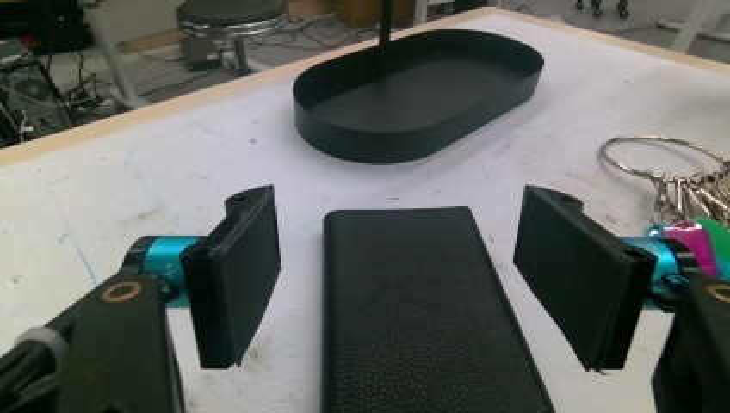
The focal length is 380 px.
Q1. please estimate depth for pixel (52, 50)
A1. Around 2055 millimeters

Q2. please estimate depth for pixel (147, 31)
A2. Around 1519 millimeters

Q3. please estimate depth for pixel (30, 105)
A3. Around 1232 millimeters

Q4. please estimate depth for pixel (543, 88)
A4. Around 417 millimeters

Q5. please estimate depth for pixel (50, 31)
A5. Around 1986 millimeters

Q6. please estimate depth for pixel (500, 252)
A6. Around 235 millimeters

